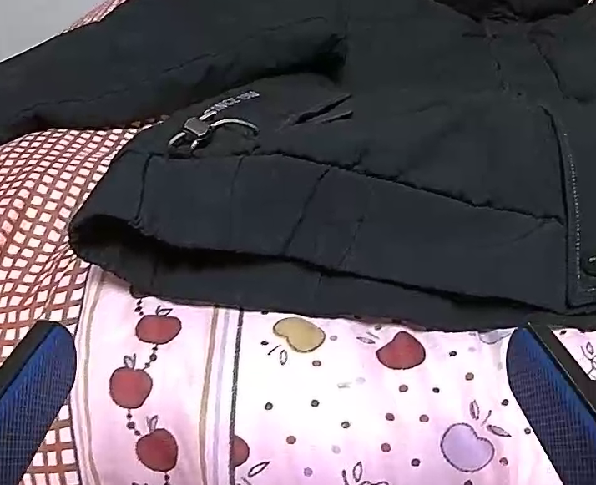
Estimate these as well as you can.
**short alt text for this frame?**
Dark garment on patterned bedding

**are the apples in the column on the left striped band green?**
No, the apples in that column are red.

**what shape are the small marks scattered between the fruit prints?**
They're small round dots.

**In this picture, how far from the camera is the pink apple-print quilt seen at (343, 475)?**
Approx. 6.2 in

